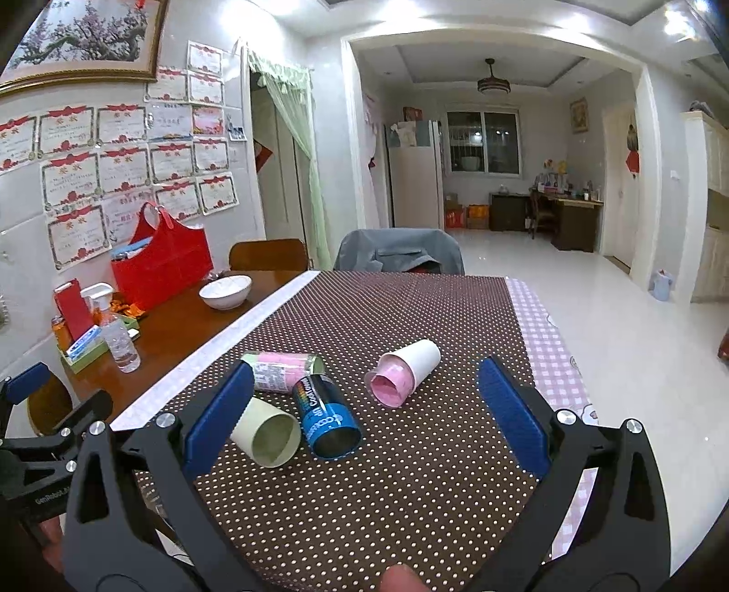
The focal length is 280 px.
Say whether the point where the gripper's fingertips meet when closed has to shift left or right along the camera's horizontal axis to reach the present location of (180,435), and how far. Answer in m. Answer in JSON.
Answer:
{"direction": "left", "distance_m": 0.055}

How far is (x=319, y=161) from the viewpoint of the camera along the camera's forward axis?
2.368 meters

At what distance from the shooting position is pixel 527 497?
0.208m

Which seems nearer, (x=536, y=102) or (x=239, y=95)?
(x=239, y=95)

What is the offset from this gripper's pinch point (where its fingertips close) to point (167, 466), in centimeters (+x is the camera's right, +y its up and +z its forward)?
(-4.9, -0.9, -8.4)

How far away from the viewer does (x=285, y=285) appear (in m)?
0.877

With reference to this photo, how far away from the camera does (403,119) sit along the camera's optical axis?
12.748 feet

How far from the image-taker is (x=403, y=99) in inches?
161.06

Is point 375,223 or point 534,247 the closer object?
point 375,223

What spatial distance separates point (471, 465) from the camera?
0.895 feet

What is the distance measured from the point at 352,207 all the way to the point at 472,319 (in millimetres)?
2091

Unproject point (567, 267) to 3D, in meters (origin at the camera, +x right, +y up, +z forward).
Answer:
(2.390, 0.191, 2.704)

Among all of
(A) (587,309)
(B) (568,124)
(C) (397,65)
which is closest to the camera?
(A) (587,309)

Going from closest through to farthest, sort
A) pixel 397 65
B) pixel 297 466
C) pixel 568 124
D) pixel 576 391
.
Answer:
1. pixel 297 466
2. pixel 576 391
3. pixel 397 65
4. pixel 568 124

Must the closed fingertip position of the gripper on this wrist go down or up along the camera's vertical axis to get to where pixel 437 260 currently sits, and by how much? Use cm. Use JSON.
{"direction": "up", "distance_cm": 12.2}

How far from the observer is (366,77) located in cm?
266.1

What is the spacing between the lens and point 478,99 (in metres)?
3.847

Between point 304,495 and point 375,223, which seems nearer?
point 304,495

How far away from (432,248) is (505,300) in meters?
0.464

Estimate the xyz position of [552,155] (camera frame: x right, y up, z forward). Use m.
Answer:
(3.293, 2.231, 3.763)

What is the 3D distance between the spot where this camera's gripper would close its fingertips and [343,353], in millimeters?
410

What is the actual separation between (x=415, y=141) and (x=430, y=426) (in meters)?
3.800

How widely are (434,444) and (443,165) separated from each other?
197.01 inches

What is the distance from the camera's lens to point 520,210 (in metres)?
4.132

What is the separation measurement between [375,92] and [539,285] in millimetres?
3008

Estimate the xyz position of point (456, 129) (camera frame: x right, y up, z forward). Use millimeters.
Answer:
(1608, 2699, 4227)

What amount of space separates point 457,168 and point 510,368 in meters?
4.837
